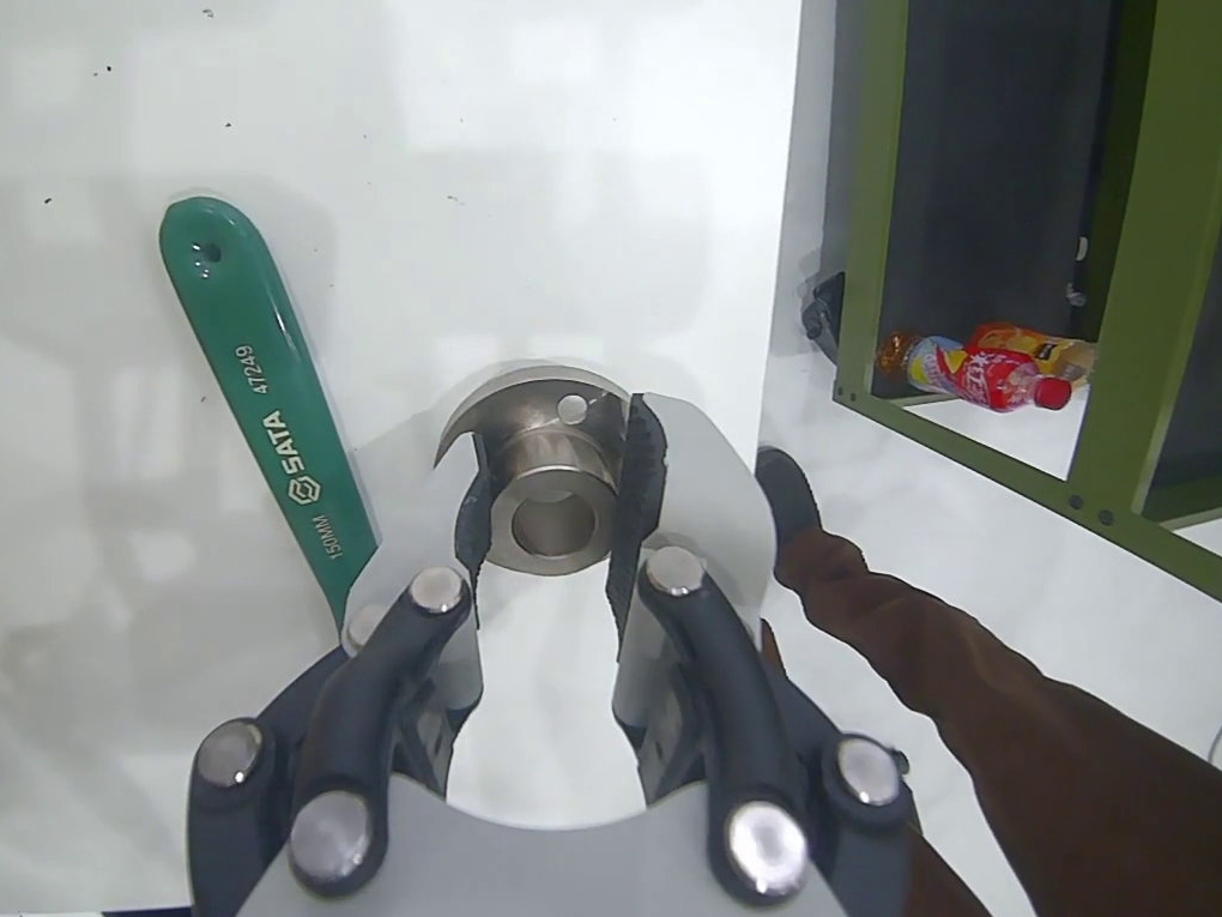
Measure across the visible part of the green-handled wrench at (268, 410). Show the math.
Actual span ~ 2.0 cm
Opposite edges: (239, 424), (320, 386)
Span in the image = sqrt((320 - 239)**2 + (424 - 386)**2) = 89 px
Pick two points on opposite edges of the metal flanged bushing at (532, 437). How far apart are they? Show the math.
Actual span ~ 4.7 cm
Opposite edges: (513, 568), (544, 365)
Span in the image = sqrt((544 - 513)**2 + (568 - 365)**2) = 205 px
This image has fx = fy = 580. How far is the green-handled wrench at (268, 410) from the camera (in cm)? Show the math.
Distance = focal length * actual span / span in the image = 580 * 2.0 / 89 = 13.0 cm
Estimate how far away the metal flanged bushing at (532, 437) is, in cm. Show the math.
Distance = focal length * actual span / span in the image = 580 * 4.7 / 205 = 13.3 cm
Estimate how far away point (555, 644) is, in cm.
18.0
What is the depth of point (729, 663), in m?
0.08
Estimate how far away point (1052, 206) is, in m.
0.66
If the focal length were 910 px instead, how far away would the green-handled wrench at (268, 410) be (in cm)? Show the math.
Distance = focal length * actual span / span in the image = 910 * 2.0 / 89 = 20.4 cm
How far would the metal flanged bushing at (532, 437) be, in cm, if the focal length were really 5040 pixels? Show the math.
Distance = focal length * actual span / span in the image = 5040 * 4.7 / 205 = 115.6 cm
